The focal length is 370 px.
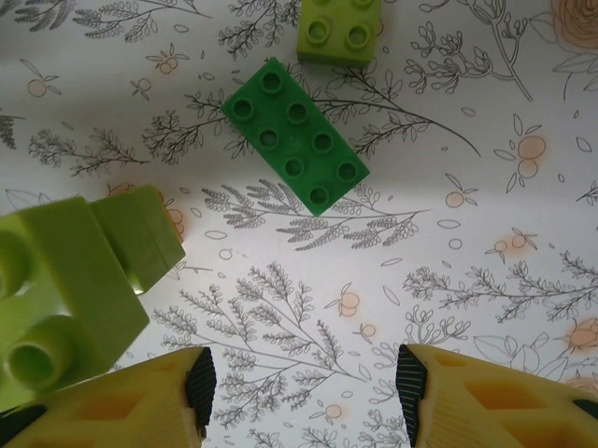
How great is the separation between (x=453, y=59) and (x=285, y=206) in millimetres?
103

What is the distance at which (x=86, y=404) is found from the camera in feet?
0.213

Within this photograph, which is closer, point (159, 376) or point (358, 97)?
point (159, 376)

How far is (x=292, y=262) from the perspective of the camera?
18.9 centimetres

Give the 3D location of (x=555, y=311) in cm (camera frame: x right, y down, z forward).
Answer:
(13.4, 4.6, 19.1)

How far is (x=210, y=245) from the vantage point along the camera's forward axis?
0.615 ft

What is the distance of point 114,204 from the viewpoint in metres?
0.135

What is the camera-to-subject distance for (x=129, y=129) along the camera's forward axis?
0.575ft

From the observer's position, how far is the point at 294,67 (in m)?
0.167

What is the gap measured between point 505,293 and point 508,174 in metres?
0.063

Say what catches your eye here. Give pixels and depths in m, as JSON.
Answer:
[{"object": "dark green long brick", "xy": [294, 136], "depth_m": 0.155}, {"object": "small light green brick", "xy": [340, 29], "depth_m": 0.145}]

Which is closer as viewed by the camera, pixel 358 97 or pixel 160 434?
pixel 160 434

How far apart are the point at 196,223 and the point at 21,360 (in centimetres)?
10.9

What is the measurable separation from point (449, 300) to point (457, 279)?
0.47 inches

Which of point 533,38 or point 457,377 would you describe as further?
point 533,38

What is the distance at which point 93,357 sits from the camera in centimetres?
8.7

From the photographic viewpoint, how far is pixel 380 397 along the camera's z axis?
20.5 centimetres

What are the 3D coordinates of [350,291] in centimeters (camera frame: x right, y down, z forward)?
(2.6, 3.6, 19.1)
